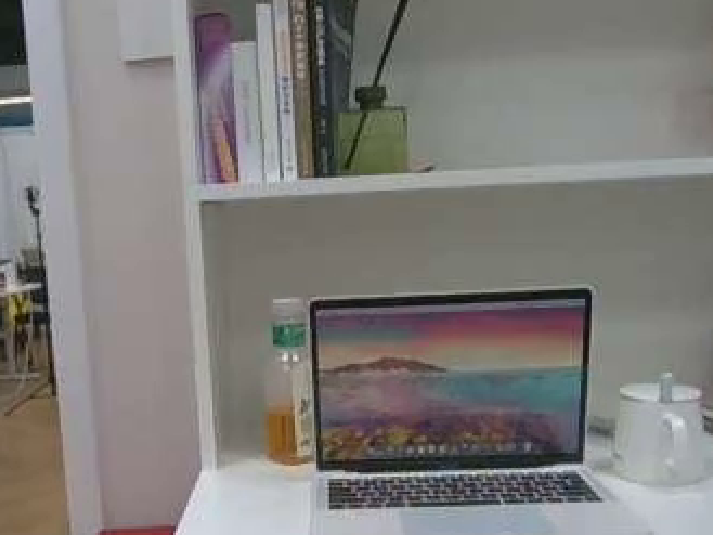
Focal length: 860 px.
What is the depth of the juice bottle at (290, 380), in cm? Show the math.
True size ≈ 20.2 cm
Edge pixels: (290, 299), (290, 464)
Size in pixels = 464 - 299 = 165 px
Depth = focal length * true size / size in pixels = 860 * 20.2 / 165 = 105.3 cm
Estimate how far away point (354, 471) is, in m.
0.973
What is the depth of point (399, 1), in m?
1.172
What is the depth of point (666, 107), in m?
1.175
